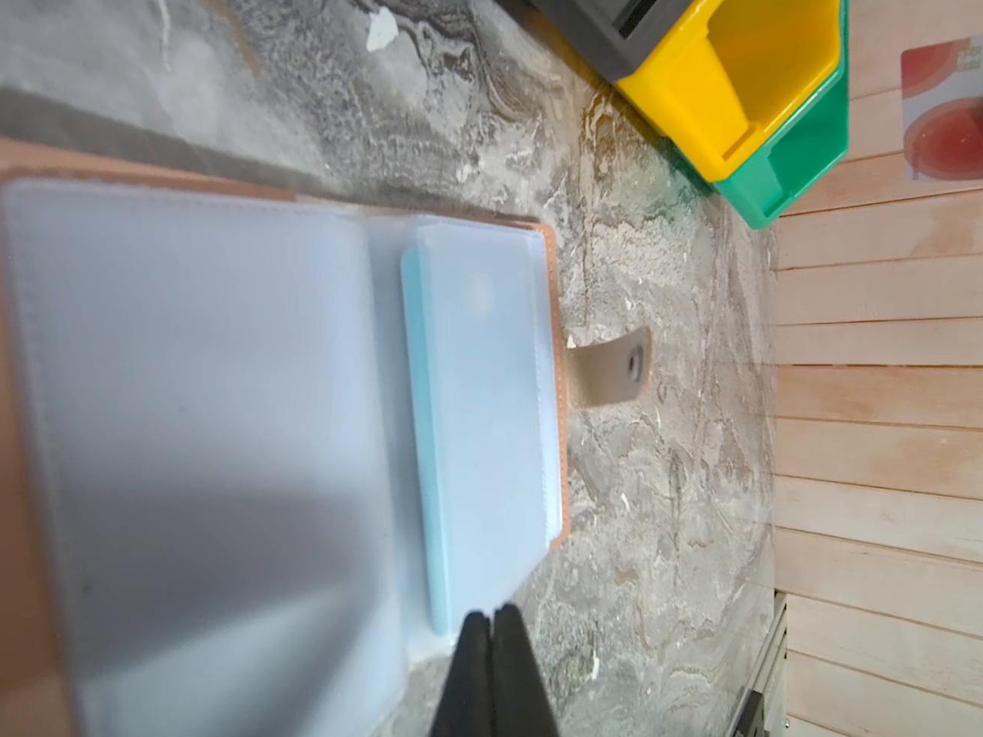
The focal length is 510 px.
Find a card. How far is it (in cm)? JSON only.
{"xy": [960, 73], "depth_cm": 26.3}
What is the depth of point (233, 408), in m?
0.077
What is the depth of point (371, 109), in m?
0.118
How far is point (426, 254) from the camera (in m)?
0.114
